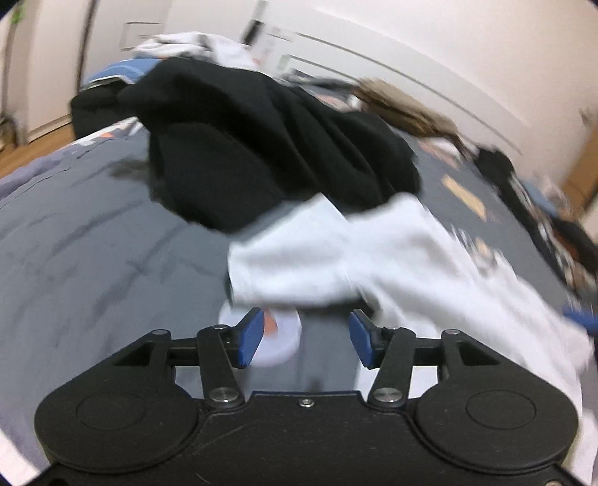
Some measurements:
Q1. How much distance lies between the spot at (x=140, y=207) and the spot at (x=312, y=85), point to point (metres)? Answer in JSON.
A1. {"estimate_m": 1.429}

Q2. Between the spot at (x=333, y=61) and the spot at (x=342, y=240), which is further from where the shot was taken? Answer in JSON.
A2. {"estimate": "spot at (x=333, y=61)"}

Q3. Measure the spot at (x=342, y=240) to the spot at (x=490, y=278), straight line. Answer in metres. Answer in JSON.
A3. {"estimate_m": 0.338}

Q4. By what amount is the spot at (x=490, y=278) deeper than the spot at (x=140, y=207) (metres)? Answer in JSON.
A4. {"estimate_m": 0.165}

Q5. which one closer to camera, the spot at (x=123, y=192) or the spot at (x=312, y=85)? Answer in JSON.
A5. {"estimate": "spot at (x=123, y=192)"}

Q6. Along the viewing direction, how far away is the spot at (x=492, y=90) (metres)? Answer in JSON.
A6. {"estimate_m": 1.346}

